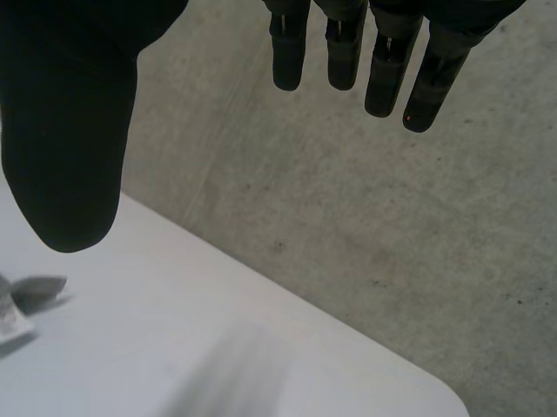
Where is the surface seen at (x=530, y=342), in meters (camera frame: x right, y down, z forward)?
(0.467, 0.252, 0.622)

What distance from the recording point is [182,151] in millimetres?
724

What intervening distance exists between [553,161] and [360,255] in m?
0.362

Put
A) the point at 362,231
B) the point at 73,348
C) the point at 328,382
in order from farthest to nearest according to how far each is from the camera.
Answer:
the point at 362,231
the point at 328,382
the point at 73,348

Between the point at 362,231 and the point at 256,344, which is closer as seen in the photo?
the point at 256,344

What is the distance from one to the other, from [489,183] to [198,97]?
56.9 cm

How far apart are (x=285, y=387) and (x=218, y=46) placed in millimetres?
606

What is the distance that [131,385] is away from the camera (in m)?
0.344

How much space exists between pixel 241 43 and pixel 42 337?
1.875ft

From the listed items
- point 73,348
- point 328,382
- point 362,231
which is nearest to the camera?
point 73,348

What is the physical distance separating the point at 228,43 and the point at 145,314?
0.511 m

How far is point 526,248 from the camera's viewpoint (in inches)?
23.57

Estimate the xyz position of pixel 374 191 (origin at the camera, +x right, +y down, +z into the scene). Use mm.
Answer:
(186, -26, 642)

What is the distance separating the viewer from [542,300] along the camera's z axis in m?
0.606

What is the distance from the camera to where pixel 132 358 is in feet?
1.227

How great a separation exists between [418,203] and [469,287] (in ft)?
0.601

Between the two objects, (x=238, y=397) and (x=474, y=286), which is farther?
(x=474, y=286)

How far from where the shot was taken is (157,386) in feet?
1.174

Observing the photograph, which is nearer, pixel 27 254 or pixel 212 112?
pixel 27 254

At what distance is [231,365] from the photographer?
435 mm

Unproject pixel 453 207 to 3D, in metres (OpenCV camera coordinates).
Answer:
(0.321, 0.003, 0.614)

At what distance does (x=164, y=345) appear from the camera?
41.4cm

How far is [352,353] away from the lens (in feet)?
1.963
